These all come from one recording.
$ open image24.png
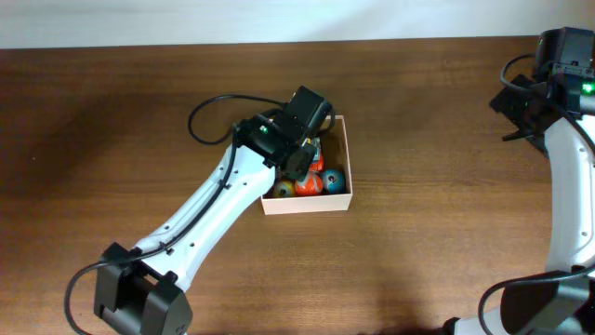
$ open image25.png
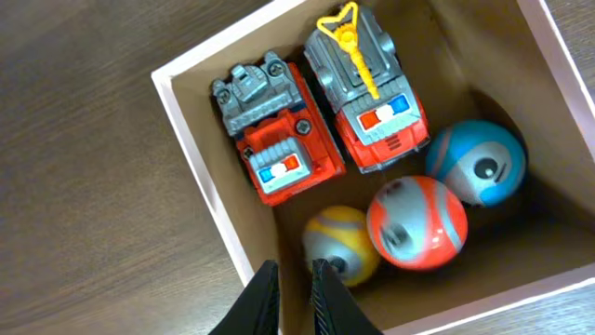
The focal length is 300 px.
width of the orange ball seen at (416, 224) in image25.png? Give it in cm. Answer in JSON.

{"value_cm": 6.2}

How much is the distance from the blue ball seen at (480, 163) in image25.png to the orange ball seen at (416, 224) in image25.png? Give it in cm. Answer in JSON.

{"value_cm": 5.8}

